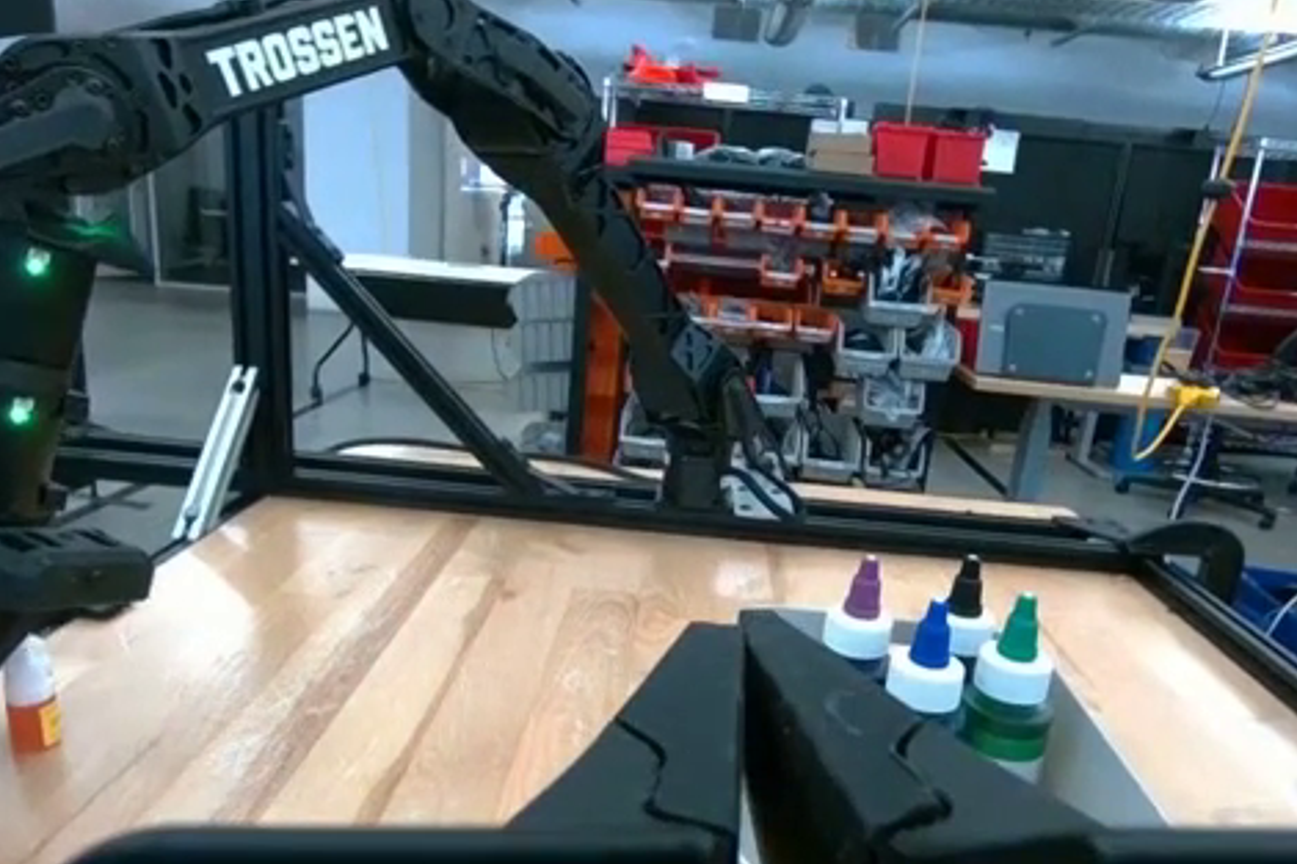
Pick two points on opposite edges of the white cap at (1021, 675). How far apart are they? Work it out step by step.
True span ≈ 2.8 cm
Endpoints: (975, 668), (1051, 681)
Span in the image = √((1051 - 975)² + (681 - 668)²) = 77 px
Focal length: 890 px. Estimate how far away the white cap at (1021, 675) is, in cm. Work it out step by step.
Distance = focal length · true span / span in the image = 890 · 2.8 / 77 = 32.4 cm
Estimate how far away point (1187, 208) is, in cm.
378.1
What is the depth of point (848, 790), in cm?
6.4
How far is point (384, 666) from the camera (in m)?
0.493
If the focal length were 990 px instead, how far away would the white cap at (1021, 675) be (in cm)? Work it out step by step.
Distance = focal length · true span / span in the image = 990 · 2.8 / 77 = 36.0 cm
